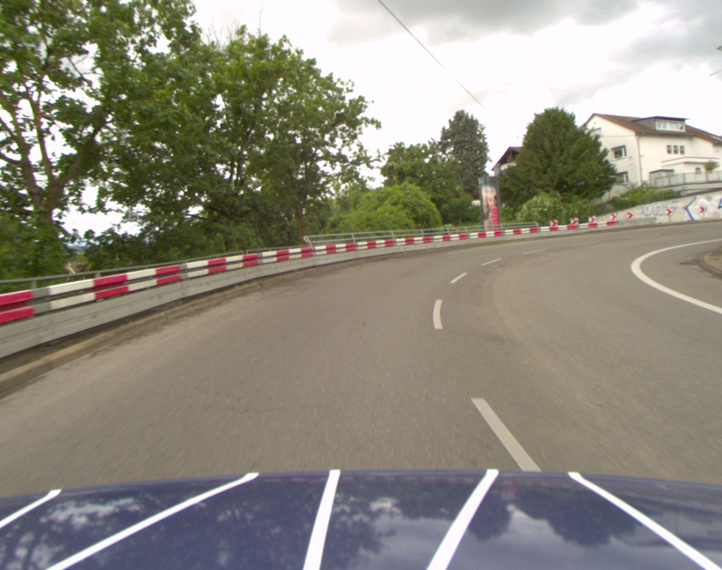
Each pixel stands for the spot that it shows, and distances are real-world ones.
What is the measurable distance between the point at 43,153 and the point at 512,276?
13973mm

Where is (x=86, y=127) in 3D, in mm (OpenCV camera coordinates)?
(-6327, -3612, 10045)

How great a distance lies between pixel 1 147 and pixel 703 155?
61149 mm

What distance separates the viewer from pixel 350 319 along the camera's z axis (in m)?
8.87

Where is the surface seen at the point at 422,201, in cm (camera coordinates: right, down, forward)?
(479, -676, 3708)

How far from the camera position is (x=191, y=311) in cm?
914

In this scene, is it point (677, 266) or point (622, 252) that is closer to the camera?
point (677, 266)

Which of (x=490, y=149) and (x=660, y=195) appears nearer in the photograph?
(x=660, y=195)

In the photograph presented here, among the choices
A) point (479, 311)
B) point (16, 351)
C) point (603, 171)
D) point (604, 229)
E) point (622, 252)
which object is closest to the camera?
point (16, 351)

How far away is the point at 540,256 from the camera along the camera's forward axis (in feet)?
74.6

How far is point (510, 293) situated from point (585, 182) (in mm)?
36846

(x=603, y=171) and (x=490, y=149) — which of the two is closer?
(x=603, y=171)

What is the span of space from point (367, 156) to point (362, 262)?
636 cm

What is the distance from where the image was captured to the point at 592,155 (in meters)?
44.0

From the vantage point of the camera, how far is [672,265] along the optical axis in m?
18.4

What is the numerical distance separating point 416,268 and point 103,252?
1114 cm

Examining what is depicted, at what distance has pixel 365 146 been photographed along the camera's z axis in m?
25.4

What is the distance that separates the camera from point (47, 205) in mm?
9859

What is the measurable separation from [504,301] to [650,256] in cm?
1432

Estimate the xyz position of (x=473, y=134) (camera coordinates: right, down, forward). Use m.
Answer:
(16.39, -22.28, 67.98)

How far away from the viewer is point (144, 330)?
7.43 meters

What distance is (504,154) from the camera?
252 feet

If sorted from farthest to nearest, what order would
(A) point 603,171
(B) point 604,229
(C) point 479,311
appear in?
1. (A) point 603,171
2. (B) point 604,229
3. (C) point 479,311
